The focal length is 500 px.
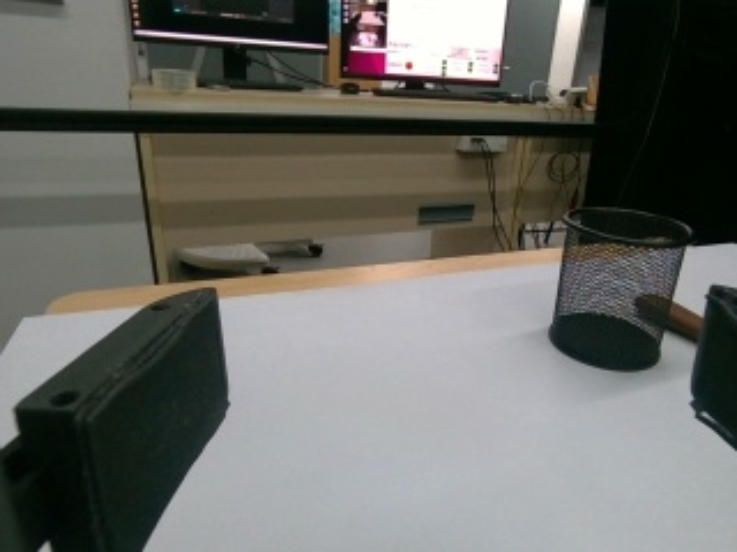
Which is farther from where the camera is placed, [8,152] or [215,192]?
[215,192]

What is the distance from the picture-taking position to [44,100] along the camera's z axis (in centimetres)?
119.0

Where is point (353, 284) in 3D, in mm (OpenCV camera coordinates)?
(-14, 8, 520)

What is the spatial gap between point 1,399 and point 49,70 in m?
1.14

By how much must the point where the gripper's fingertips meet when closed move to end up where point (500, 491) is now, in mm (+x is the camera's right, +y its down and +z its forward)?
(47, 98, 127)

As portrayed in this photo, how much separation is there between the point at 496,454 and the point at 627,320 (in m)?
0.14

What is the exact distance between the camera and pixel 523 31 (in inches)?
181.32

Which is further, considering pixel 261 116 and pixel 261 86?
pixel 261 86

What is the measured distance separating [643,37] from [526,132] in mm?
448

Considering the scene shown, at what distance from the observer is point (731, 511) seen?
0.23 metres

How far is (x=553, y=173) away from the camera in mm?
1743

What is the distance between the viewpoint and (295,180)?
1.48m

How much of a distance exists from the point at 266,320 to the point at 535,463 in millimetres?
233

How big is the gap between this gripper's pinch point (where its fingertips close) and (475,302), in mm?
344

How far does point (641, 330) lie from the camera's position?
0.33 meters

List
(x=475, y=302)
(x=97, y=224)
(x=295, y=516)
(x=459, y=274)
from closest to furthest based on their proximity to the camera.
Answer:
1. (x=295, y=516)
2. (x=475, y=302)
3. (x=459, y=274)
4. (x=97, y=224)

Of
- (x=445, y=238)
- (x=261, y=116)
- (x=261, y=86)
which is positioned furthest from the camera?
(x=445, y=238)

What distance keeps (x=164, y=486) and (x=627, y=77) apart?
5.330 feet

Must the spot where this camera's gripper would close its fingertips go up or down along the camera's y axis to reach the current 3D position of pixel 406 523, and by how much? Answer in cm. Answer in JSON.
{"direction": "down", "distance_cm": 10.4}

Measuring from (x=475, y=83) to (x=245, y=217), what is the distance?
1.00 metres

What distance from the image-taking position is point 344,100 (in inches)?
56.03

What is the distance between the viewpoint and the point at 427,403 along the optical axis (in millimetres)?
306

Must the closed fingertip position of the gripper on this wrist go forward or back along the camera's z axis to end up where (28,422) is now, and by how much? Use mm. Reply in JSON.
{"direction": "back", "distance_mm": 52}

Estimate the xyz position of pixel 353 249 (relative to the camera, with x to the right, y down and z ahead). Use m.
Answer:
(-0.067, -0.127, 2.419)

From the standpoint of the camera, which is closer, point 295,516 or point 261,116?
point 295,516

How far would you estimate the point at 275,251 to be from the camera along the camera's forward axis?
232.3 cm

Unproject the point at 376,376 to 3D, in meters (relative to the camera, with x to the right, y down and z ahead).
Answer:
(0.006, 0.067, 0.333)
